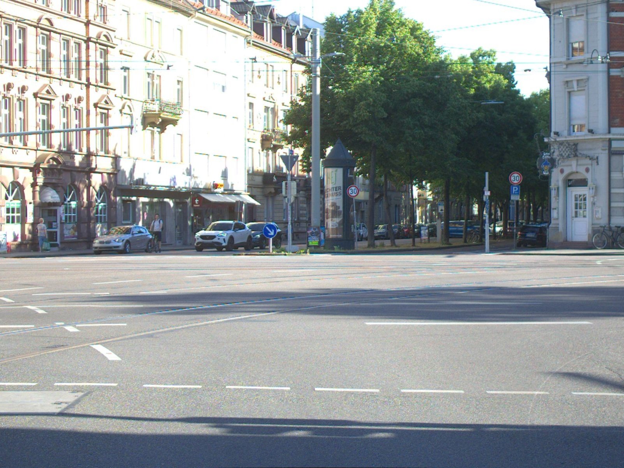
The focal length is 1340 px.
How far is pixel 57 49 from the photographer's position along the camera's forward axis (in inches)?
2732

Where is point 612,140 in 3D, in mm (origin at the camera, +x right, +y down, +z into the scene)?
(12952, -3976, 57537)

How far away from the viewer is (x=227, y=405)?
10.0m

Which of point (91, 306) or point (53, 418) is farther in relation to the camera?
point (91, 306)

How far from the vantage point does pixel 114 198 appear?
247 feet

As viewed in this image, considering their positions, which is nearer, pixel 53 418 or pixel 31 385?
pixel 53 418

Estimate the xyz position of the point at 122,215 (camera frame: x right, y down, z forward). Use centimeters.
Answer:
(-1083, -107, 7625)

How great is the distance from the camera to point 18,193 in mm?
65021

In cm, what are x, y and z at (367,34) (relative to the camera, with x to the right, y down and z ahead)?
(284, -1019, 6849)

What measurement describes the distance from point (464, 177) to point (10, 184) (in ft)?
92.5

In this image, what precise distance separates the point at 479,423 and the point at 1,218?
5601 centimetres

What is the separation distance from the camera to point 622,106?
189 feet

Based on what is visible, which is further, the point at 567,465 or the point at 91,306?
the point at 91,306

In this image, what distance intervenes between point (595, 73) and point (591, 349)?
45.8m

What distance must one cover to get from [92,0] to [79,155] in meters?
8.64

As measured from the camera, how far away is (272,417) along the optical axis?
30.9 ft

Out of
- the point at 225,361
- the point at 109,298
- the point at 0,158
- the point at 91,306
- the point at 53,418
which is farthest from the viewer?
the point at 0,158

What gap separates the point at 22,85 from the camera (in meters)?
65.2

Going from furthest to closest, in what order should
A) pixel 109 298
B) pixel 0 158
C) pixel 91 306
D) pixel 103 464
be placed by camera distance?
pixel 0 158 → pixel 109 298 → pixel 91 306 → pixel 103 464

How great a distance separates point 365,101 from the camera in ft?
221

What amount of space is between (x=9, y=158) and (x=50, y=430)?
56345 mm

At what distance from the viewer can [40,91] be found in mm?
67214

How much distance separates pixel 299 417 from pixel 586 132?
51.3 meters
